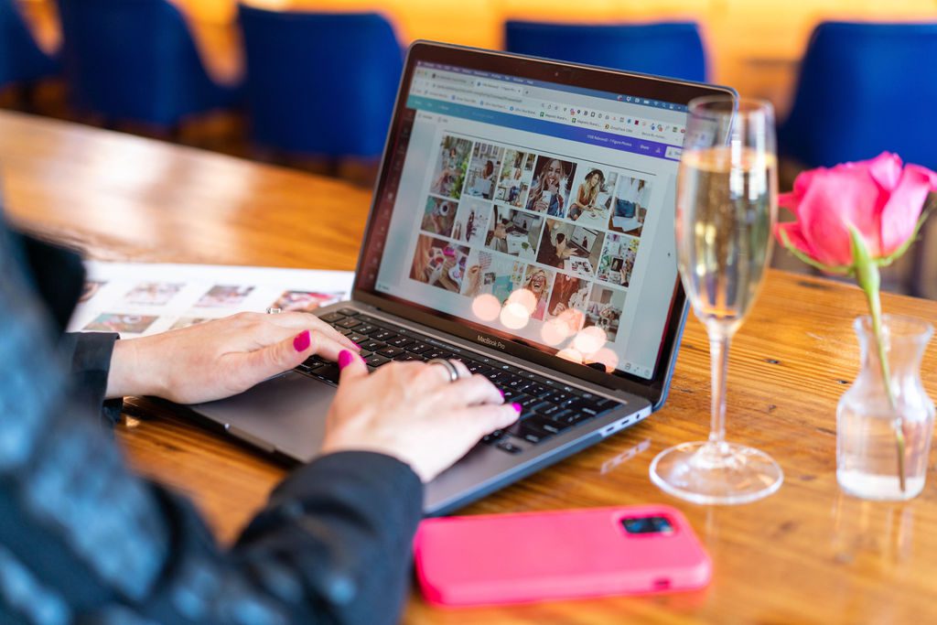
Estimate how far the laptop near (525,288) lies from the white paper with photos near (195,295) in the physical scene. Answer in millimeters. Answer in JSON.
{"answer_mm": 278}
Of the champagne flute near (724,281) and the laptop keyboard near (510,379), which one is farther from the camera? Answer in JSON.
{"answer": "laptop keyboard"}
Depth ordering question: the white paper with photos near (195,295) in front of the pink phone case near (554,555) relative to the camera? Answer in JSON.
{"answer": false}
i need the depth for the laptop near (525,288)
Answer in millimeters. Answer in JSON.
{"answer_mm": 1026}
